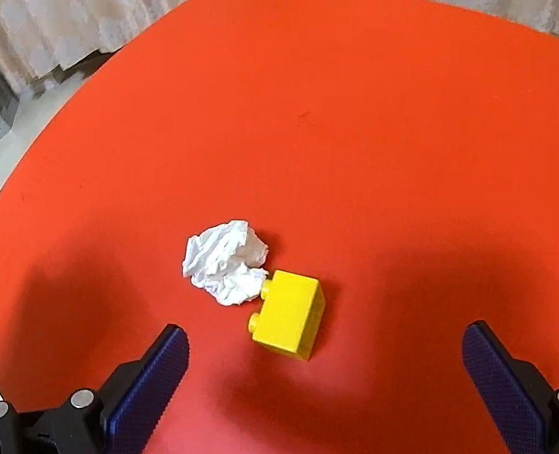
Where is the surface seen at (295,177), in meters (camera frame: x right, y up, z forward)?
(0.010, 0.030, 0.207)

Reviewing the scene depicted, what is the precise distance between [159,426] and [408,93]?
0.879 feet

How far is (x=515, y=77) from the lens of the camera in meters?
0.219

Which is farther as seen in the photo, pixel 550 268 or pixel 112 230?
pixel 112 230

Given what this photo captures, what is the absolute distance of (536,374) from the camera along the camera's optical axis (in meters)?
0.067

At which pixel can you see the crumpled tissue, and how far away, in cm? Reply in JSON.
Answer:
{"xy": [226, 269], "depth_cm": 15.3}

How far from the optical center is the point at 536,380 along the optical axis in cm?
6.5

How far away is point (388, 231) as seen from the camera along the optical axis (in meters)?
0.176

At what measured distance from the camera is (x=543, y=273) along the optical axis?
0.143 metres

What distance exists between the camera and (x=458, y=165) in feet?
0.615

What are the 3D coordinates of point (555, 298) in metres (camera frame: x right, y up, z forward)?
(0.144, -0.038, 0.134)

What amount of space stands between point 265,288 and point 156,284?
3.09 inches

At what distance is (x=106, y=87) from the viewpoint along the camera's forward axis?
0.328 m

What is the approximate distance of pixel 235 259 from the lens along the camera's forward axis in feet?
0.503

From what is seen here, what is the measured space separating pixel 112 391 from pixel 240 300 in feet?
0.287

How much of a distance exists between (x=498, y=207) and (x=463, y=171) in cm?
3.1

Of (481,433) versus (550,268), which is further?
(550,268)

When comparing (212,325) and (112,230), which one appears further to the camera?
(112,230)
